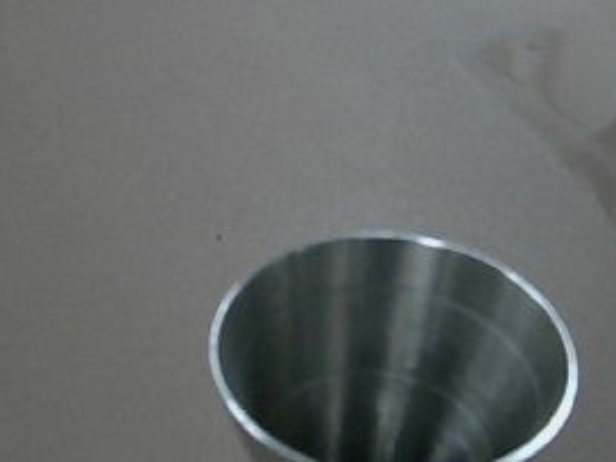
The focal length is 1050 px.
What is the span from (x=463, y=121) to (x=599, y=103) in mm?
59

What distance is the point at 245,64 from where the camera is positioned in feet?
1.365

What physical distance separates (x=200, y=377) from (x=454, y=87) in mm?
181

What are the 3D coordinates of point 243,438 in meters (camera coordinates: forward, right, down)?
(0.132, -0.008, 0.026)

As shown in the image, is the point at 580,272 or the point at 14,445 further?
the point at 580,272

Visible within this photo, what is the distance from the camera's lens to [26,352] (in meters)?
0.289

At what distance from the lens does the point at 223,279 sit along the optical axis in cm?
31.7

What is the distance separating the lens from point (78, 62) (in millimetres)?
409

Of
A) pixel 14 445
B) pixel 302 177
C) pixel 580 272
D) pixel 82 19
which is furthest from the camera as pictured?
pixel 82 19

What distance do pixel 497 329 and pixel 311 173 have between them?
21.5cm

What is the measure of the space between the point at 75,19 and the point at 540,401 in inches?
13.17

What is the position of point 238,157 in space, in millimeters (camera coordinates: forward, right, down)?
(367, -24, -25)

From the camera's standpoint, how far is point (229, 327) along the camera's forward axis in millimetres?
143

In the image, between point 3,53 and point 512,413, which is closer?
point 512,413

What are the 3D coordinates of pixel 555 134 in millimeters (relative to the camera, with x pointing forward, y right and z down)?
(393, 92, -35)

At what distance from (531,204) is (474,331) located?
211 millimetres

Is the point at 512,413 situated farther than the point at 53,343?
No

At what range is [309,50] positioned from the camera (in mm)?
427

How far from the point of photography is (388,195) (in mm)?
356

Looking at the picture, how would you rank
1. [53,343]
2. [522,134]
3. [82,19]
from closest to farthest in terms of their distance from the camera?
[53,343], [522,134], [82,19]

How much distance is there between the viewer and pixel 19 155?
35.9cm

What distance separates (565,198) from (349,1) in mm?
150

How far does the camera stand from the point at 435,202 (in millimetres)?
356
